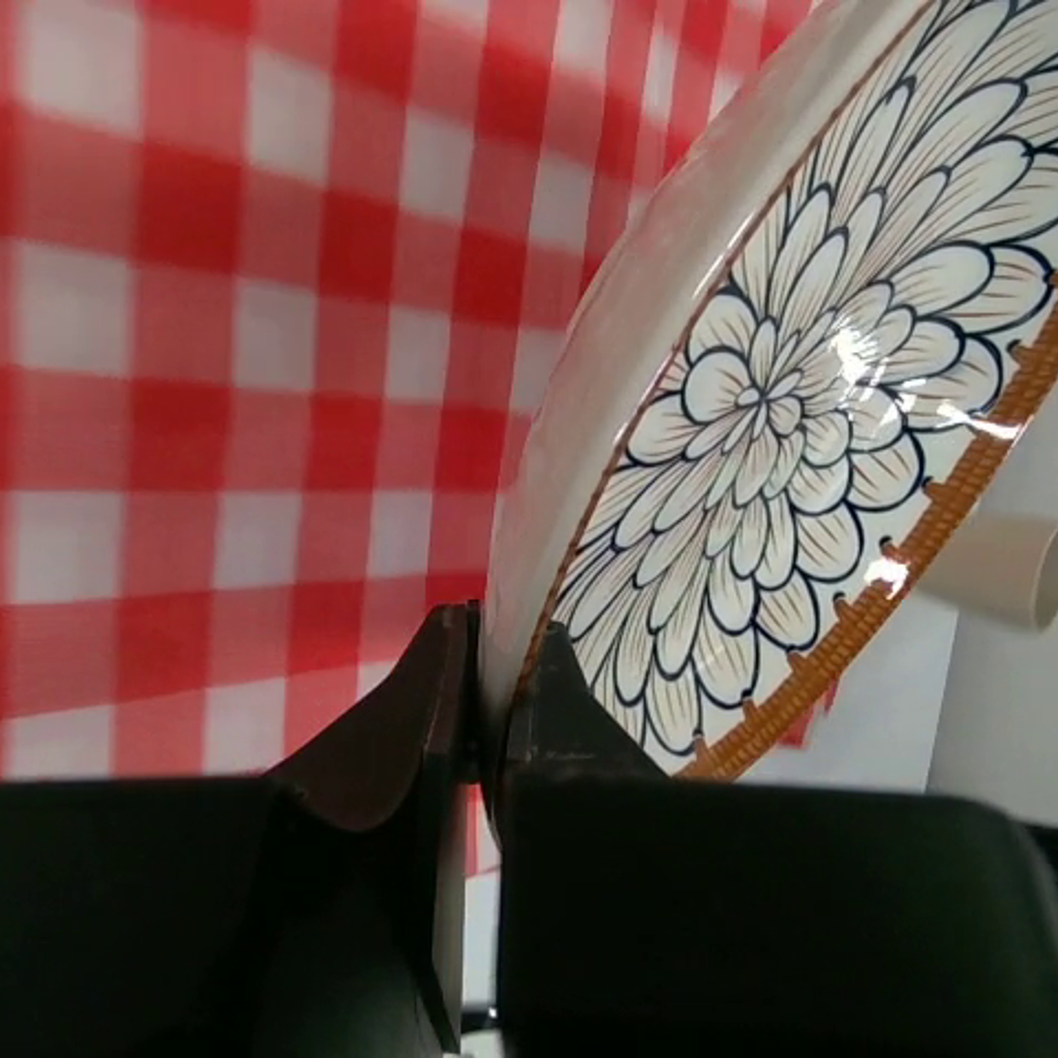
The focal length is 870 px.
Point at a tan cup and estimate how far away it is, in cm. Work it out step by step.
Position in the image: (1003, 567)
Opposite edges: (983, 615), (1014, 516)
Span in pixels = √((1014 - 983)² + (615 - 516)²) = 104 px
Real span ≈ 6.8 cm
Depth = focal length × real span / span in pixels = 870 × 6.8 / 104 = 56.9 cm
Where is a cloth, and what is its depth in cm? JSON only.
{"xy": [206, 285], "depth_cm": 24.9}
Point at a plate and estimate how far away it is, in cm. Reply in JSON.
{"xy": [818, 342], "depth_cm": 19.4}
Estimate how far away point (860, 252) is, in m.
0.184
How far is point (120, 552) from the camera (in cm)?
24.9
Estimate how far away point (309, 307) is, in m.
0.272
